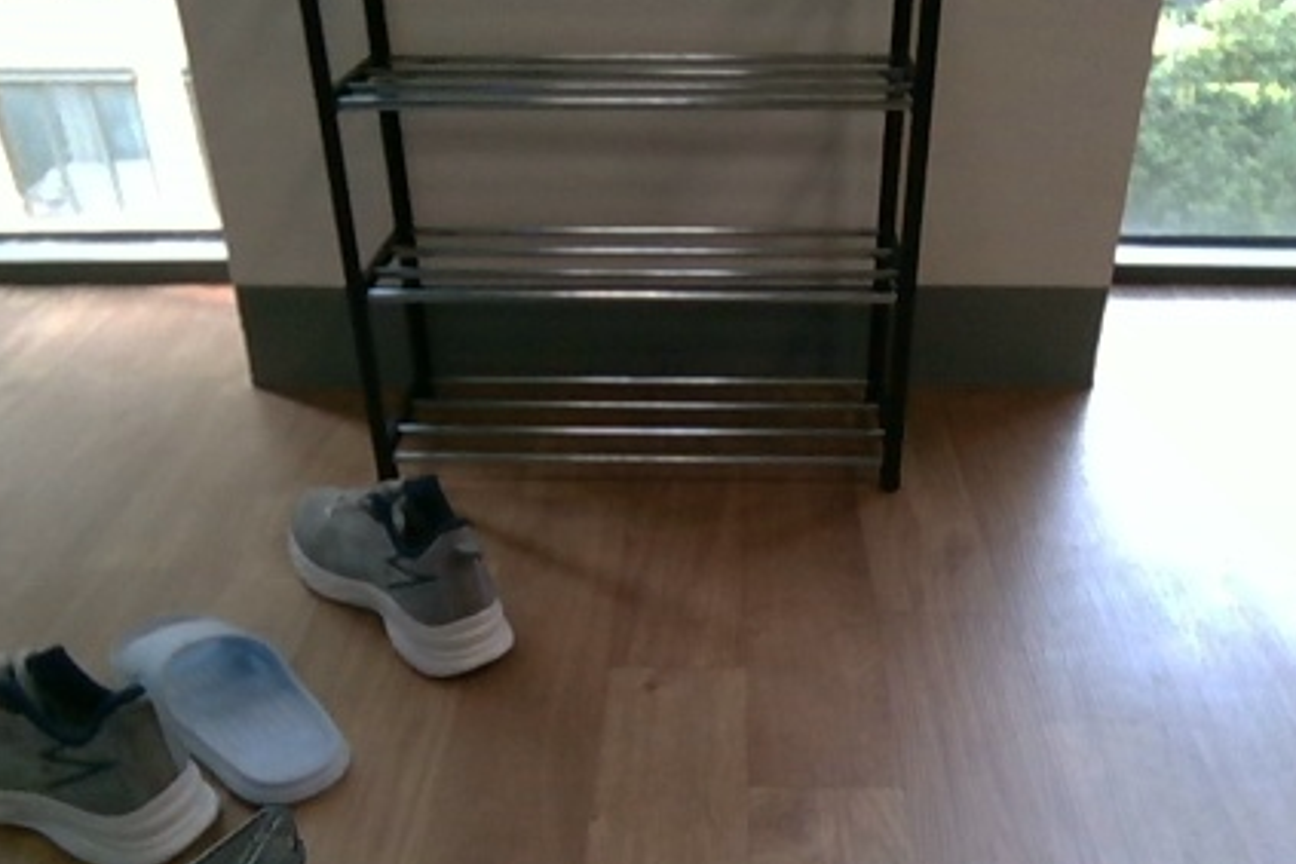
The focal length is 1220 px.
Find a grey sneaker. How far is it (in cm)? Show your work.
Pixel: (13, 742)
Opposite edges: (31, 829), (81, 668)
Size in pixels = sqrt((81 - 31)^2 + (829 - 668)^2) = 169 px
Actual size: about 10.6 cm
Depth = focal length * actual size / size in pixels = 1220 * 10.6 / 169 = 76.5 cm
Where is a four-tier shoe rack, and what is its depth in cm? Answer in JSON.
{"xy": [381, 84], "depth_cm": 112.0}
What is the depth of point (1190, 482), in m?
1.18
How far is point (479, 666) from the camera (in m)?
0.93
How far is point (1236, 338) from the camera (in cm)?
146.6
